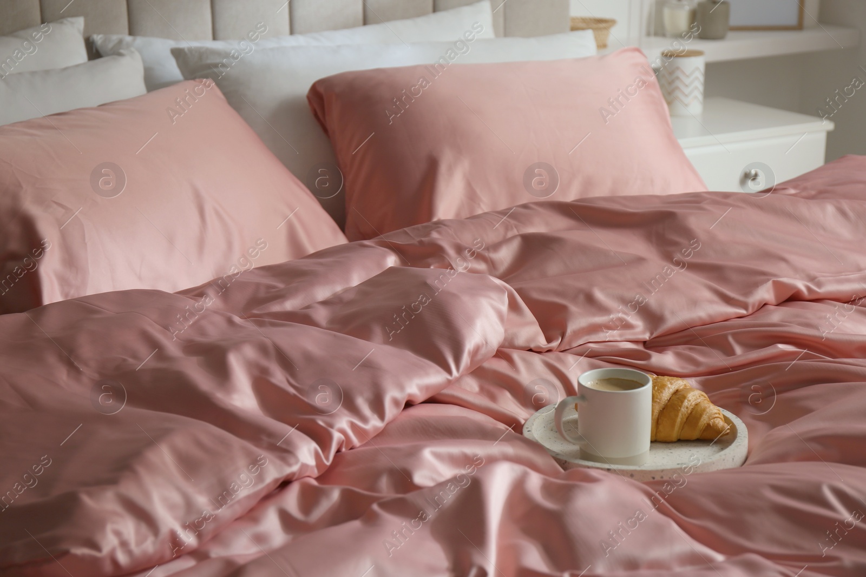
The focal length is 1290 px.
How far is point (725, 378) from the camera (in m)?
1.510
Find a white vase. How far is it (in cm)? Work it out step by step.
Pixel: (682, 81)
Edge pixels: (681, 51), (686, 115)
Span in pixels = √((686 - 681)² + (115 - 51)²) = 64 px
Physical span ≈ 13.6 cm
Depth = focal length × physical span / span in pixels = 1290 × 13.6 / 64 = 274.1 cm
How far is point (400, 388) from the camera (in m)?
1.367
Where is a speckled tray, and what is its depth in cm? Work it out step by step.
Pixel: (658, 451)
Edge pixels: (523, 434), (745, 457)
Span in pixels = √((745 - 523)² + (457 - 434)²) = 223 px
Physical span ≈ 23.1 cm
Depth = focal length × physical span / span in pixels = 1290 × 23.1 / 223 = 133.6 cm
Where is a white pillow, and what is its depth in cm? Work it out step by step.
Pixel: (303, 65)
Edge pixels: (185, 75), (594, 40)
Span in pixels = √((594 - 185)² + (75 - 40)²) = 410 px
Physical span ≈ 65.6 cm
Depth = focal length × physical span / span in pixels = 1290 × 65.6 / 410 = 206.4 cm
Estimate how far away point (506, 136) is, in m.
1.960
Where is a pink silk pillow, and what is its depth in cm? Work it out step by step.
Pixel: (498, 138)
Edge pixels: (335, 145), (668, 128)
Span in pixels = √((668 - 335)² + (145 - 128)²) = 333 px
Physical span ≈ 51.1 cm
Depth = focal length × physical span / span in pixels = 1290 × 51.1 / 333 = 198.0 cm
